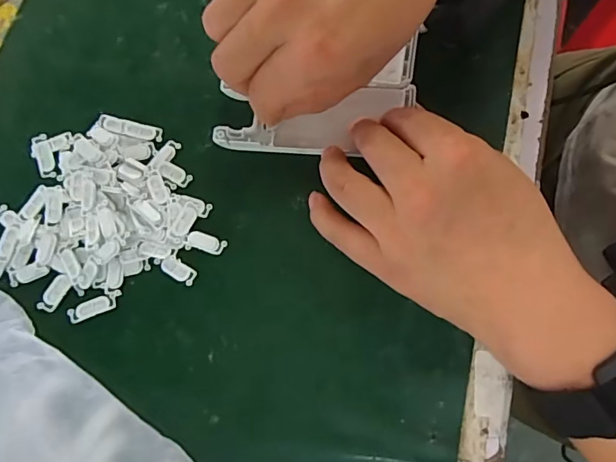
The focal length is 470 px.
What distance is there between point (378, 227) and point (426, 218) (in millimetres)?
22

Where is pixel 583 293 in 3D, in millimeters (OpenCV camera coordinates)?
(114, 26, 186)

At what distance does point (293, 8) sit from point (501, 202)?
0.370 ft

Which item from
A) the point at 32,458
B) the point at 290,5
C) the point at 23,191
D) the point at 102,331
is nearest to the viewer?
the point at 290,5

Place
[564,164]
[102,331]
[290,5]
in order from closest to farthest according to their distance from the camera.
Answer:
[290,5], [102,331], [564,164]

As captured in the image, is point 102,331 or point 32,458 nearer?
point 32,458

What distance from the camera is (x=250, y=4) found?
0.661 ft

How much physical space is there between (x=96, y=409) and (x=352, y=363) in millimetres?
118

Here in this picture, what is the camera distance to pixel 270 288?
0.243m

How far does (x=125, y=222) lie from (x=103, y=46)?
11.2 cm

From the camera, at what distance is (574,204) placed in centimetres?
33.6

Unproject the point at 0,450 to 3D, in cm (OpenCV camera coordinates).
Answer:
(-12.9, 9.3, 21.1)

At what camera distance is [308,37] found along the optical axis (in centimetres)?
18.5

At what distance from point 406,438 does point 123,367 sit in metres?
0.138

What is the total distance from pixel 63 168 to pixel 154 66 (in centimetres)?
7.7

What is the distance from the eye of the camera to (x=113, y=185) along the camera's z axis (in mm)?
258

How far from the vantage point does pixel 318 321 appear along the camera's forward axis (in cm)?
23.7

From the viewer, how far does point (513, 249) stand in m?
0.188

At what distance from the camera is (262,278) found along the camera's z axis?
245 millimetres

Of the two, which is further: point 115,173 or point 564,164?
point 564,164

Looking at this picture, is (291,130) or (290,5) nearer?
(290,5)

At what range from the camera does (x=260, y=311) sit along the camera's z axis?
0.240 metres

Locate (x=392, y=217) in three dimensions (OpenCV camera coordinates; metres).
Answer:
(0.035, -0.006, 0.194)
